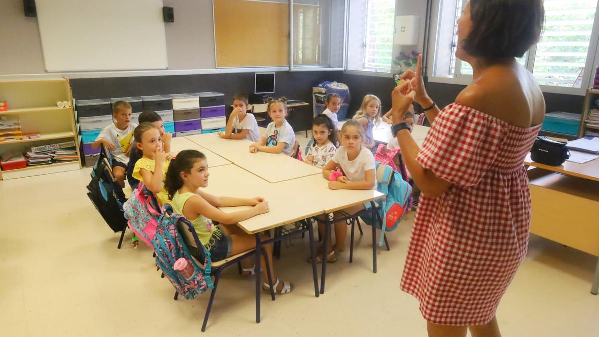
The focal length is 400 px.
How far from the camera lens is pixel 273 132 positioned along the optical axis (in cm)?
354

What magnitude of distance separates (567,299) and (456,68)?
12.0ft

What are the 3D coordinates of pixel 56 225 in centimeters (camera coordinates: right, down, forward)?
(-212, 50, 347)

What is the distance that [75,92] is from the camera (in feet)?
17.2

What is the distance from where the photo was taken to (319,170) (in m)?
2.88

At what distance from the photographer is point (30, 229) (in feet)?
11.1

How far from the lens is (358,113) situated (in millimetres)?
3963

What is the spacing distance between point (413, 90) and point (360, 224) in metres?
2.20

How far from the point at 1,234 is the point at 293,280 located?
8.22 feet

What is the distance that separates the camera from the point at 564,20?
13.9 ft

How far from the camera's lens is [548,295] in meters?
2.48

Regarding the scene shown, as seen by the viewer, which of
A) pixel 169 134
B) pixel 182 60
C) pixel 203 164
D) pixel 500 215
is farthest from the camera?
pixel 182 60

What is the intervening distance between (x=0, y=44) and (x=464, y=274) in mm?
5655

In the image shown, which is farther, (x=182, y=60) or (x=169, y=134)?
(x=182, y=60)

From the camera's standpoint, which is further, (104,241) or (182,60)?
(182,60)

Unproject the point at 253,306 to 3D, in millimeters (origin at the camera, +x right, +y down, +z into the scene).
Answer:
(-276, 823, 2375)

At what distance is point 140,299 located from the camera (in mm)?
2449

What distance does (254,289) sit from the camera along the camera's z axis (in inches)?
100

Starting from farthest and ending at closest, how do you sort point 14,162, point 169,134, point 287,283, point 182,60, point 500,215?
point 182,60, point 14,162, point 169,134, point 287,283, point 500,215

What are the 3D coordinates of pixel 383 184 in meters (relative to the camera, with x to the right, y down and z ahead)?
(0.60, 0.12, 2.86)

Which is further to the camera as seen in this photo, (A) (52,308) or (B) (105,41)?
(B) (105,41)

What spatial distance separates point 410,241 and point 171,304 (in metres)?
1.68

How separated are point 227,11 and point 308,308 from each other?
16.8 feet
